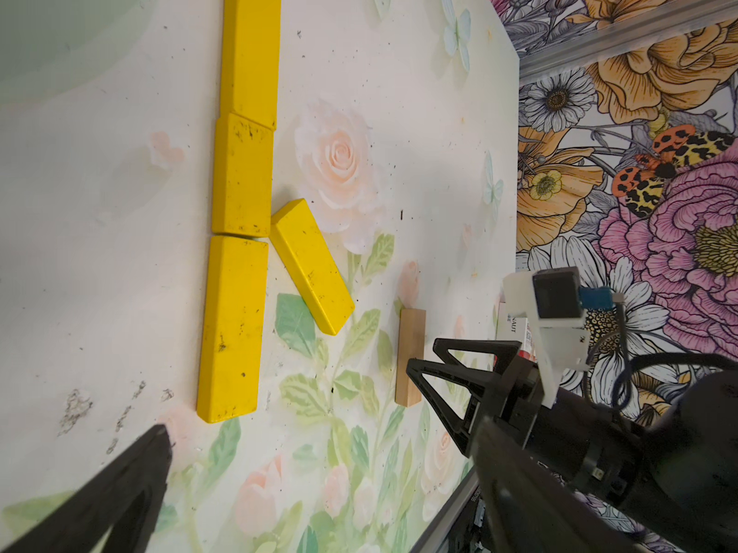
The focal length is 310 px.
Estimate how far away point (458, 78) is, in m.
0.403
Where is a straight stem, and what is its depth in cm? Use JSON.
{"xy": [242, 173], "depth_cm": 16.5}
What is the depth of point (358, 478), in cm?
26.3
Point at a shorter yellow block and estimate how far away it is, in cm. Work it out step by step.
Location: (311, 266)
Endpoints: (281, 208), (341, 328)
Apparent size = √((341 - 281)² + (328 - 208)²) = 134 px
Physical size ≈ 9.0 cm
Distance = focal length × physical size / apparent size = 310 × 9.0 / 134 = 20.8 cm
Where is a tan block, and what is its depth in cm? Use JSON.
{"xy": [410, 353], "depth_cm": 30.3}
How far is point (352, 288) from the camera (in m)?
0.248
